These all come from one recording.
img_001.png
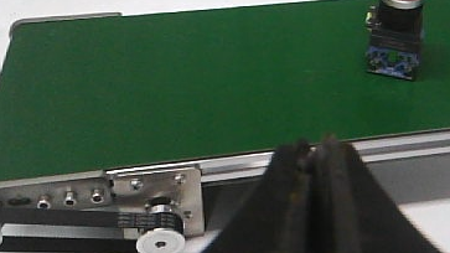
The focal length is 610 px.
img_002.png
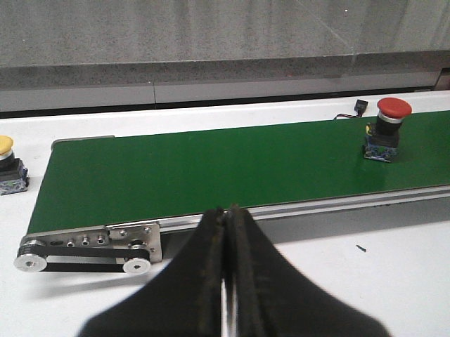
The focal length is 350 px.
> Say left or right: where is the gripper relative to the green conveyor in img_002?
Right
